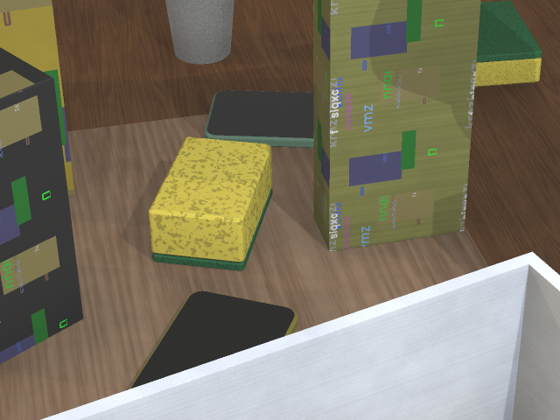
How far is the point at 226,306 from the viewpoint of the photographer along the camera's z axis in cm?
82.8

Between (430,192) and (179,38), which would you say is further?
(179,38)

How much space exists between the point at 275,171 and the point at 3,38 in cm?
21.6

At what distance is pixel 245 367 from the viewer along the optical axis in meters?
0.61

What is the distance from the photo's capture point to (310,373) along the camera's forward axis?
63.7 cm

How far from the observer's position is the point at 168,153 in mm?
991

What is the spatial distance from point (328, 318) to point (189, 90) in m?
0.31

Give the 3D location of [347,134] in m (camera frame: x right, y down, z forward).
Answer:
(0.042, -0.047, 0.840)

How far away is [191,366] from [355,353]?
164mm

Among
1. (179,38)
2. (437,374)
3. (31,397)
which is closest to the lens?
(437,374)

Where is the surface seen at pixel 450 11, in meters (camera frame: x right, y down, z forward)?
(0.101, -0.117, 0.809)

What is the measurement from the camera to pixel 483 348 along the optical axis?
0.69 m

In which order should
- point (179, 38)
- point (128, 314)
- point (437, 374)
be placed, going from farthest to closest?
point (179, 38) > point (128, 314) > point (437, 374)

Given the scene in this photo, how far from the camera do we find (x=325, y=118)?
0.84 metres

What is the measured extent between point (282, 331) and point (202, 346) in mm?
48

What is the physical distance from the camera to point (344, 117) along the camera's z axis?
0.83m

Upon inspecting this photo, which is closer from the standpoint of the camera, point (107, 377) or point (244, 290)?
point (107, 377)

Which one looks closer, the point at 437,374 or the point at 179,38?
the point at 437,374

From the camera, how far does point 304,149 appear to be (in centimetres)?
99.3

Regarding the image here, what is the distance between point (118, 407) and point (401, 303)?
145 millimetres

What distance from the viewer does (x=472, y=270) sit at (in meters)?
0.87

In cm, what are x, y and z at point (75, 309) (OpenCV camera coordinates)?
(-12.3, 6.0, 82.4)

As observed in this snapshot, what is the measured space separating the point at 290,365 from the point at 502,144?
41.8cm
